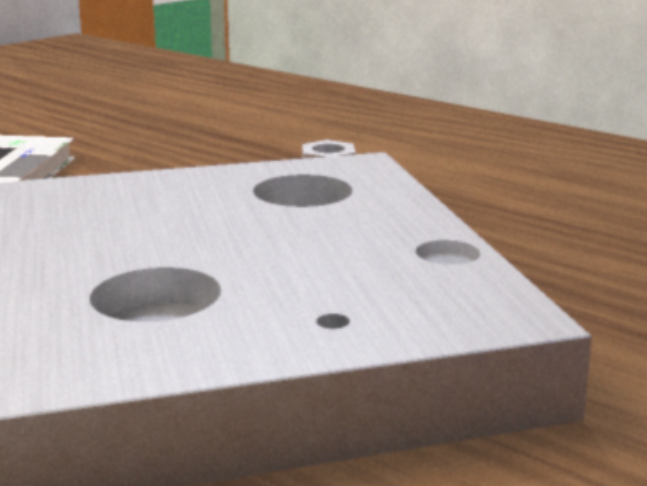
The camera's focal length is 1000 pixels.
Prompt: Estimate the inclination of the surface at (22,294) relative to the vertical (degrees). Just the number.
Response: 90

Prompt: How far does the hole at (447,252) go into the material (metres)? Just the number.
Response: 0.004

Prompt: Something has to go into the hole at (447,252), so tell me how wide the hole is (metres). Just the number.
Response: 0.022

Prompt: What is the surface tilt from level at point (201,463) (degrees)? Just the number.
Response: 90

